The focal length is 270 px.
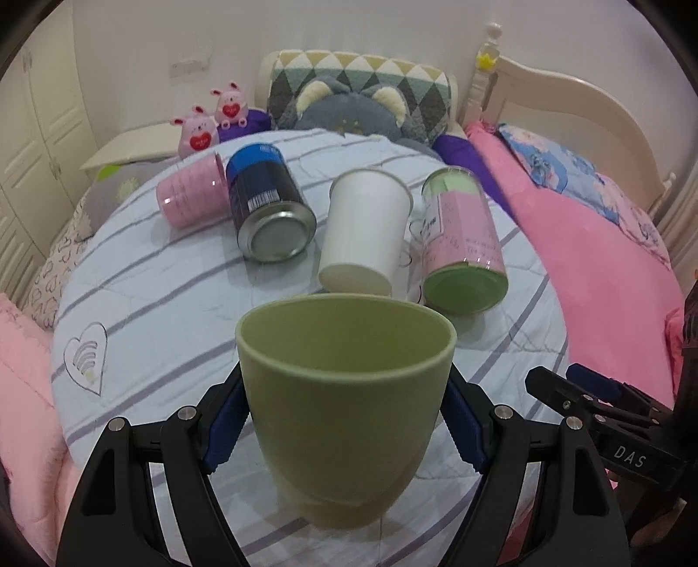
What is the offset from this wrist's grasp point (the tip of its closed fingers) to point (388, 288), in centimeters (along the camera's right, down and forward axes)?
(3.1, -3.3, 5.1)

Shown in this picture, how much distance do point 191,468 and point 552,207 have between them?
944mm

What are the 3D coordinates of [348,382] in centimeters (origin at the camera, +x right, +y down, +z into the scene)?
(0.1, 2.3, 6.3)

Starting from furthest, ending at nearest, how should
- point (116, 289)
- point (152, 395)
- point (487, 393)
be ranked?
point (116, 289), point (487, 393), point (152, 395)

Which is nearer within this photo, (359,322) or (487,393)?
(359,322)

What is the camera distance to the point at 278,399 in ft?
0.226

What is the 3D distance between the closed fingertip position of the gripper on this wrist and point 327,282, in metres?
0.071

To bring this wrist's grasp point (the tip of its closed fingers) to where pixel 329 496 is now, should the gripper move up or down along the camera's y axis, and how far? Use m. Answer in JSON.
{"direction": "down", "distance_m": 0.046}

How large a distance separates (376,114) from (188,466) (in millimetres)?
900

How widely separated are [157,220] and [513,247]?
1.328 ft

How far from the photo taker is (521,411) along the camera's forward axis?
6.21 inches

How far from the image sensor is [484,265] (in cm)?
16.1

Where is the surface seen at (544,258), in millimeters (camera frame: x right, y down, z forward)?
(466, -65, 494)

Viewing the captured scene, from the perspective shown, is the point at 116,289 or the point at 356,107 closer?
the point at 116,289

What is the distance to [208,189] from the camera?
0.213 meters

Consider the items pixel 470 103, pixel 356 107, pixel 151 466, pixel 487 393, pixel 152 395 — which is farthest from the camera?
pixel 470 103

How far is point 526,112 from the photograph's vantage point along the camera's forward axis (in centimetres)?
79.5

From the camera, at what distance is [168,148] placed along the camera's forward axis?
0.835 metres

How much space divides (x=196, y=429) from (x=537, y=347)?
0.829 feet

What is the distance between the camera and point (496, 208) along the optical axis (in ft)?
1.015

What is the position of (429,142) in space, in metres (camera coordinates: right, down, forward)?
(0.307, -0.513, 0.826)

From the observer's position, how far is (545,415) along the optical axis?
0.154 m

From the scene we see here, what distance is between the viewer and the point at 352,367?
0.417ft

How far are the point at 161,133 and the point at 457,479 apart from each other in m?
1.536

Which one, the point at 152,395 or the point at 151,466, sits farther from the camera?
the point at 152,395

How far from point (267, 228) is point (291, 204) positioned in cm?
2.5

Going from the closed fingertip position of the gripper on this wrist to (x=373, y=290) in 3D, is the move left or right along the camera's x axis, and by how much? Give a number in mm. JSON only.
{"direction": "right", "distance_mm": 21}
